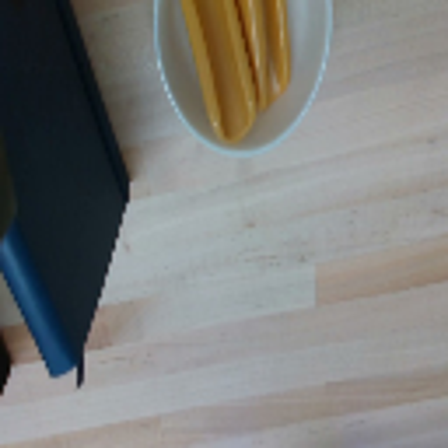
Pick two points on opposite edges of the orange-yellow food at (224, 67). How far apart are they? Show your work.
Physical span ≈ 2.9 cm
Opposite edges: (201, 73), (245, 63)
Span in the image = √((245 − 201)² + (73 − 63)²) = 45 px
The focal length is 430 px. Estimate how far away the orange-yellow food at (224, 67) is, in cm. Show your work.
Depth = focal length × physical span ÷ span in the image = 430 × 2.9 ÷ 45 = 27.7 cm
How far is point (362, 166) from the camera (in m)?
0.351
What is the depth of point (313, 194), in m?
0.359
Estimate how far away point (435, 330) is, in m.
0.414
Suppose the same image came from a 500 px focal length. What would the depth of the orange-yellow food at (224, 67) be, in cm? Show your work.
Depth = focal length × physical span ÷ span in the image = 500 × 2.9 ÷ 45 = 32.2 cm
